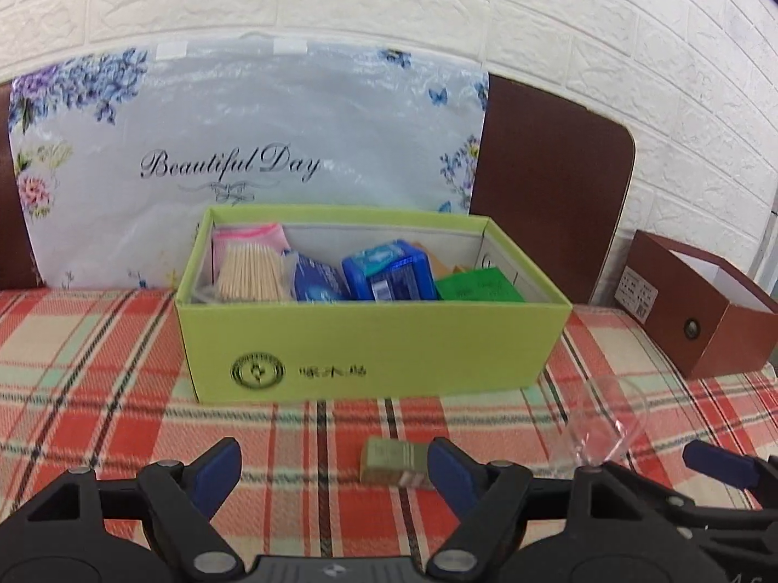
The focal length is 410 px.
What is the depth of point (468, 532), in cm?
6.9
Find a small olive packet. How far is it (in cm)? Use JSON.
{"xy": [395, 459], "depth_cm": 23.6}
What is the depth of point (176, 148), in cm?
32.7
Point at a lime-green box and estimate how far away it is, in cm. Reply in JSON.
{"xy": [373, 341], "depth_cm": 26.2}
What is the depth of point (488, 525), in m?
0.070
